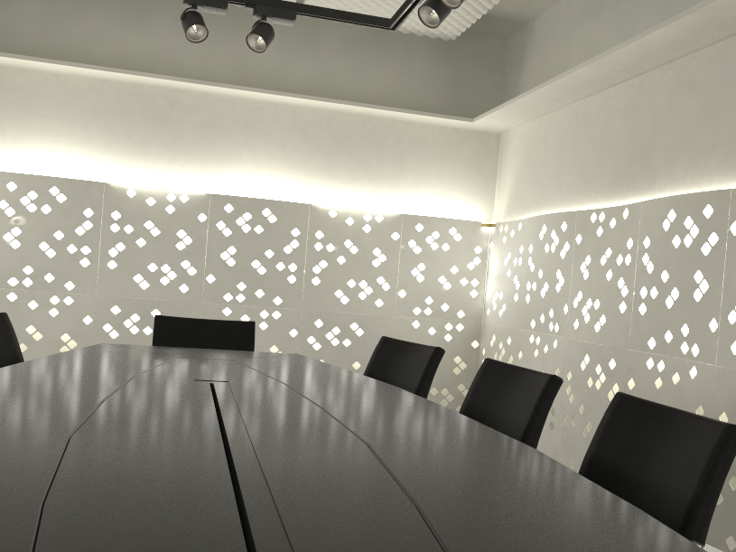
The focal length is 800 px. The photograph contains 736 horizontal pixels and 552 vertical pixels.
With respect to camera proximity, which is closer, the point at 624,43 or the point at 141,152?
the point at 624,43

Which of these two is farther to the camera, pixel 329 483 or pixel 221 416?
pixel 221 416

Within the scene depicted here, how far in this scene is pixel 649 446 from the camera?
1641 millimetres

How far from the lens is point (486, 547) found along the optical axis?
95 cm

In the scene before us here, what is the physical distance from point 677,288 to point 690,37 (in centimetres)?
99

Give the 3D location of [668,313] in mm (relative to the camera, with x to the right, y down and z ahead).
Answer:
(1228, 155, 3221)

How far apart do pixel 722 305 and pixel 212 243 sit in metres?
2.97

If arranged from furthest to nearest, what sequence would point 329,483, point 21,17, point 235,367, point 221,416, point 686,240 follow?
point 21,17, point 686,240, point 235,367, point 221,416, point 329,483

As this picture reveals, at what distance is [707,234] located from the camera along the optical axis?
300 centimetres

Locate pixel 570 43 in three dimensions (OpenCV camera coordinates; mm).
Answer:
(1126, -1289, 4456)

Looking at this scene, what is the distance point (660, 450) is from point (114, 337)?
12.7ft

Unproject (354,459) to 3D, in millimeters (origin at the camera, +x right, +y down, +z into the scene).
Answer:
(-23, 315, 1366)

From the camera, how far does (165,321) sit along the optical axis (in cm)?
333

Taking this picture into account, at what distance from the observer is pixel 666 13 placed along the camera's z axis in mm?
3546

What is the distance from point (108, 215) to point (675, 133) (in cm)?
310

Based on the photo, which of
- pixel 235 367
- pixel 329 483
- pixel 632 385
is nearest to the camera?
pixel 329 483

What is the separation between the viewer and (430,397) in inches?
202

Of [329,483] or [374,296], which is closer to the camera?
[329,483]

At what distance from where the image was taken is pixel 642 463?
64.5 inches

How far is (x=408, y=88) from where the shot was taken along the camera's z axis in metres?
5.23

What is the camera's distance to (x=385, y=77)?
17.0 feet

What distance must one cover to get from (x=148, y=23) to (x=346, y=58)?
120cm

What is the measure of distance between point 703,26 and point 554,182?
5.13 ft
